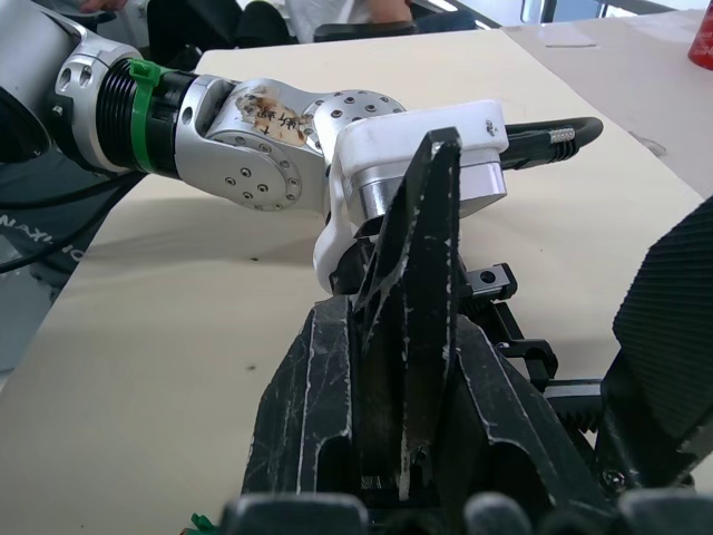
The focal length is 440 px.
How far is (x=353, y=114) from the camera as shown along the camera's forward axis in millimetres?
202

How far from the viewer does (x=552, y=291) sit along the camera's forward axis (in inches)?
8.63

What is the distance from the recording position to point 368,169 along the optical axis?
5.10 inches

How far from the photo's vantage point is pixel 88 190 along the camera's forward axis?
25.6 centimetres

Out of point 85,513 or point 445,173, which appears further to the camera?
point 85,513

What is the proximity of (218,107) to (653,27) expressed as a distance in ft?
1.944

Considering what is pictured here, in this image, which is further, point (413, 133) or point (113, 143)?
point (113, 143)

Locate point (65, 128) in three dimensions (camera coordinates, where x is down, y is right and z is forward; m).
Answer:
(-0.069, -0.144, 0.209)

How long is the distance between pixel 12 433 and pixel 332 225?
0.157m

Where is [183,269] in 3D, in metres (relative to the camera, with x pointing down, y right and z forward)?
(0.000, -0.102, 0.251)

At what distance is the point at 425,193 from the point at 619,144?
0.337m

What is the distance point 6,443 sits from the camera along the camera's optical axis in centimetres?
17.4

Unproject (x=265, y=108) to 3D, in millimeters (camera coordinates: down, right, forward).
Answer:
(-78, -46, 210)

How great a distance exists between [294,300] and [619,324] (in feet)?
0.528

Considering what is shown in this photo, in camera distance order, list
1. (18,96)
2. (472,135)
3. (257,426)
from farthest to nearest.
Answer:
1. (18,96)
2. (472,135)
3. (257,426)

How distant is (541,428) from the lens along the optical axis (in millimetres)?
60

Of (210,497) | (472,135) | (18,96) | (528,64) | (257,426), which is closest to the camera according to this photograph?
(257,426)

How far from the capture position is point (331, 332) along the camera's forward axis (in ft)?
0.236

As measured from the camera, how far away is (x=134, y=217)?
0.953 ft

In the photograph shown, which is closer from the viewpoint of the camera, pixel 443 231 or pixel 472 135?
pixel 443 231

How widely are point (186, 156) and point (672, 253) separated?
0.201 metres

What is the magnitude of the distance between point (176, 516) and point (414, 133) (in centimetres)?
14.9

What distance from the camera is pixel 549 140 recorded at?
14.0 cm
